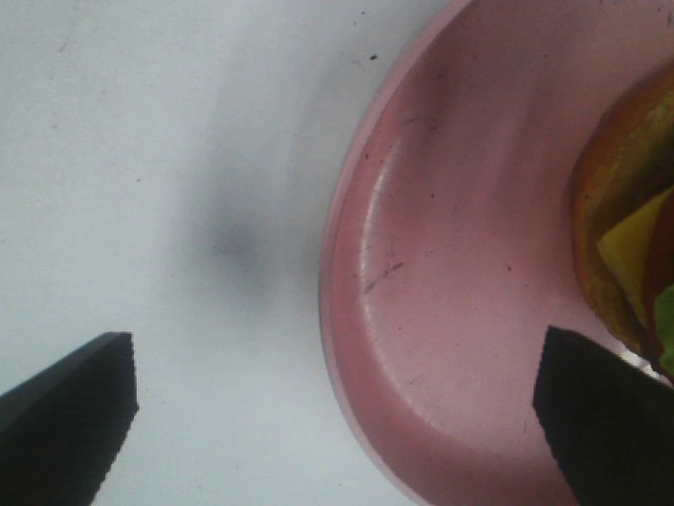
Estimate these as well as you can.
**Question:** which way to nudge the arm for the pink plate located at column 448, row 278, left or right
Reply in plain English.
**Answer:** Relative to the gripper, the pink plate is on the right.

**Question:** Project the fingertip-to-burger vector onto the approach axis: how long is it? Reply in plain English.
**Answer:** The along-axis distance from the fingertips to the burger works out to 0.050 meters.

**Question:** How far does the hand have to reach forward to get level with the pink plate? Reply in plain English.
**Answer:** For the fingertips to be even with the pink plate, the arm must advance 0.063 meters.

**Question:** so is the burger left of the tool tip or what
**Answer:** No

